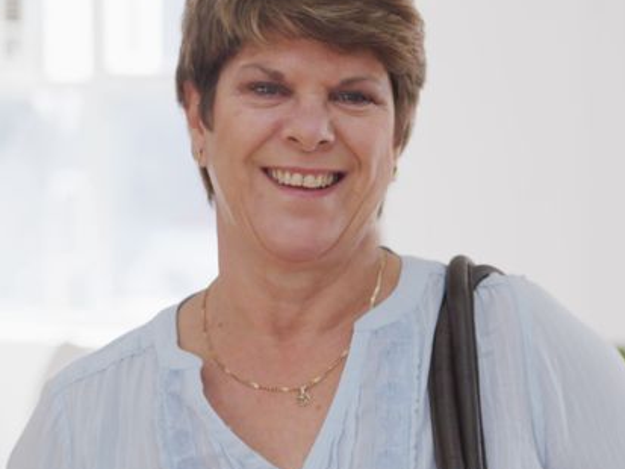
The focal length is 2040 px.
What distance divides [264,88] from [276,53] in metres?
0.04

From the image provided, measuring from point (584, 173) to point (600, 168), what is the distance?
6 cm

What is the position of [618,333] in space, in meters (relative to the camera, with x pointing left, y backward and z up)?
(-1.06, -7.03, -0.35)

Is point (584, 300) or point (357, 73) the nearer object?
point (357, 73)

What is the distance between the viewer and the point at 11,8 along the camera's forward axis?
8.36 metres

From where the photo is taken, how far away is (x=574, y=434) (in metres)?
1.70

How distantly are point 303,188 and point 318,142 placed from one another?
0.04 metres

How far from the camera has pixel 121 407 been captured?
181 cm

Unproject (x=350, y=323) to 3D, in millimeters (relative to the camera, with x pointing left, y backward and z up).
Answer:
(-34, -1822, -79)

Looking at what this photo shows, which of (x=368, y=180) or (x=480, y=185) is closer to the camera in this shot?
(x=368, y=180)

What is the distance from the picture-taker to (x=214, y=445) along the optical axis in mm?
1760

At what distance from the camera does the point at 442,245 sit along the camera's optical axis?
745cm

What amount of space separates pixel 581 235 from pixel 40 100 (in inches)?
101

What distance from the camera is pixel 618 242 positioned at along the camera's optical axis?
697cm

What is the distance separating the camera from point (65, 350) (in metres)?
4.80

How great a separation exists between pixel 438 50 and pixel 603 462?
18.8 ft

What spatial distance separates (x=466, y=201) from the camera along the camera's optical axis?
24.1 feet

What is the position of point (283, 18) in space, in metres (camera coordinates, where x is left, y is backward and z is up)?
(0.02, -1.73, 0.18)

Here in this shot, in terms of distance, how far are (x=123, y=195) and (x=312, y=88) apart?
6.70 meters

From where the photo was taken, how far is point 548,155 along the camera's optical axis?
7150 mm
